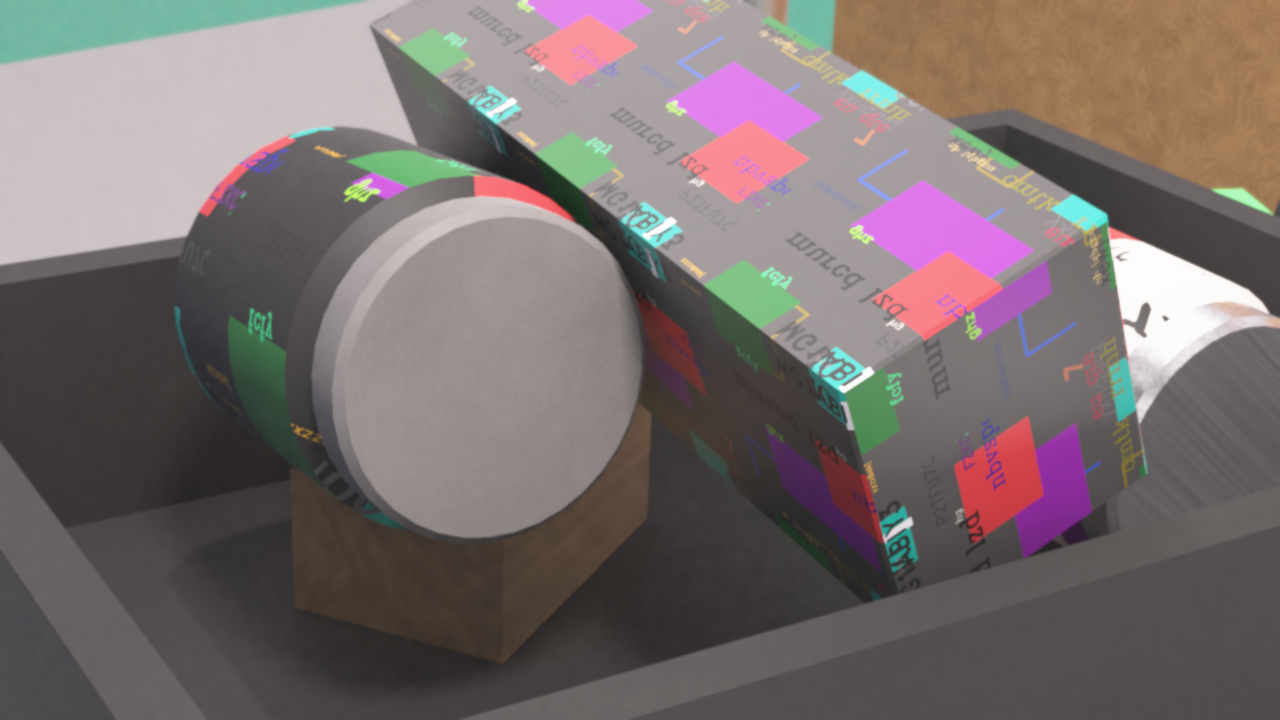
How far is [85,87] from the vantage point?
38.18 inches

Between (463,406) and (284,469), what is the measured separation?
0.555 ft

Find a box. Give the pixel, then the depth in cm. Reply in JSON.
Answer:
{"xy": [807, 271], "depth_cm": 43.1}

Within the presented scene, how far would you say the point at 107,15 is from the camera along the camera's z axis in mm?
3577

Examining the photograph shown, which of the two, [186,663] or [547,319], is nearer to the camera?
[547,319]

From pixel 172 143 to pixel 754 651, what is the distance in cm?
56.5

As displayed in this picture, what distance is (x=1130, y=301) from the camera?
0.548 m

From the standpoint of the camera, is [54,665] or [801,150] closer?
[54,665]

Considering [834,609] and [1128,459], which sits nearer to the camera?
[1128,459]

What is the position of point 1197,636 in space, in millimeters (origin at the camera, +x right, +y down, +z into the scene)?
(115, 57, 450)

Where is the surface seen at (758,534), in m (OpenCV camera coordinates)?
(0.032, 0.048, 0.593)

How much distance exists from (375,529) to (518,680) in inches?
1.99

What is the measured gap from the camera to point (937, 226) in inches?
16.99

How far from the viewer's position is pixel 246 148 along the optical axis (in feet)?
2.945

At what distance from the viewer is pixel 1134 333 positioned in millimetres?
544

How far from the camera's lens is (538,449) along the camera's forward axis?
0.468 m

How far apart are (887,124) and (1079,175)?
0.775ft

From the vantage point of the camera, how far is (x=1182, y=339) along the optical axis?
1.756 feet
